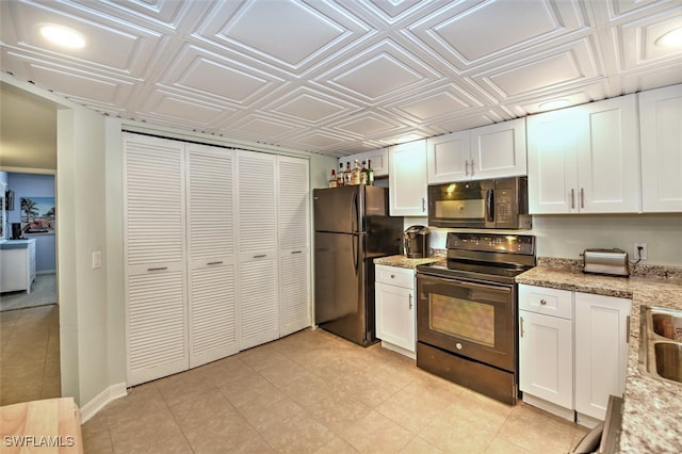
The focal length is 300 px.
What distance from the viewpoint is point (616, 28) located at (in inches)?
50.6

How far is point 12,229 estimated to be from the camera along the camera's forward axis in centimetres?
622

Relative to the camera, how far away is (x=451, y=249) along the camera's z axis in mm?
3043

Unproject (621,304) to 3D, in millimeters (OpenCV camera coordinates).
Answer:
(1667, 459, 1754)

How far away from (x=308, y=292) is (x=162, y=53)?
2.87 m

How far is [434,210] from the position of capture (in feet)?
9.72

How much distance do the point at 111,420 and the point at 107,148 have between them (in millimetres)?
2011

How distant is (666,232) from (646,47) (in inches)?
54.7

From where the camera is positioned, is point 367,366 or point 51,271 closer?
point 367,366

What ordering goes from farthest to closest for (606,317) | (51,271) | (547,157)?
(51,271) > (547,157) > (606,317)

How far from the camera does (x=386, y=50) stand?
1461 mm

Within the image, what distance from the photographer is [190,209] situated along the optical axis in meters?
2.76

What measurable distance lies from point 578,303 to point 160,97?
10.1 ft

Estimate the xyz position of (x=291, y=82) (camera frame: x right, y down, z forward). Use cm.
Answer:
(-30, -87, 178)

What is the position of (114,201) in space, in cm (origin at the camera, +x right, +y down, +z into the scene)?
(-182, -20, 237)

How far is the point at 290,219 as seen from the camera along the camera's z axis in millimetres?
3555

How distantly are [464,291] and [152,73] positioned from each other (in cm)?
259

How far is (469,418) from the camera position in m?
2.04

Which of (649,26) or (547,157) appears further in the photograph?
(547,157)

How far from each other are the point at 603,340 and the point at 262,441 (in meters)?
2.21

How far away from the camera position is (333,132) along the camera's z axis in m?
2.82

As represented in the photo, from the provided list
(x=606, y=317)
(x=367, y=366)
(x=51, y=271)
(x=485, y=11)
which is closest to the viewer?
(x=485, y=11)
